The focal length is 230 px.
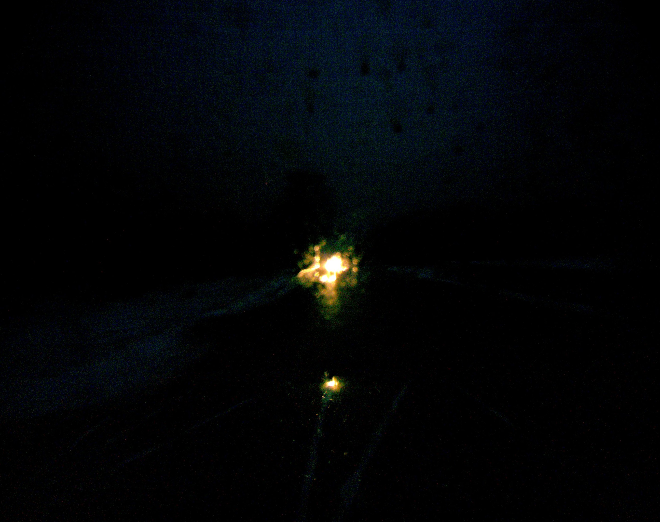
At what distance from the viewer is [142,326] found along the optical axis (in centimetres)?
787

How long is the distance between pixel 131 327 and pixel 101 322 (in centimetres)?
218

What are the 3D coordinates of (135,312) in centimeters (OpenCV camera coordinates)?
(-903, 224, 1071)

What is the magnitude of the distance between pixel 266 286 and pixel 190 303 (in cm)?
547

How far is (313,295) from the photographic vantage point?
11.1 meters

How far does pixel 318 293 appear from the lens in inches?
459

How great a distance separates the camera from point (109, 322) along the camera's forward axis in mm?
8747

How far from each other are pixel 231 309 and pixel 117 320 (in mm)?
4390

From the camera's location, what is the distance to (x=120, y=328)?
7.62 m

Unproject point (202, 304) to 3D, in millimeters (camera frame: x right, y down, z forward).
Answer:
(-6238, 1984, 11250)

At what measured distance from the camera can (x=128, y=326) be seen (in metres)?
7.91

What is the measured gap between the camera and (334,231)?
37.7 meters

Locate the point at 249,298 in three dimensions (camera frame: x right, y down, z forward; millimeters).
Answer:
(-4246, 1817, 12024)

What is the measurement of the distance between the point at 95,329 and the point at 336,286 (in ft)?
34.3

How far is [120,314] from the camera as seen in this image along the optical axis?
404 inches

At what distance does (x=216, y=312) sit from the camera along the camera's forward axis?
8548mm
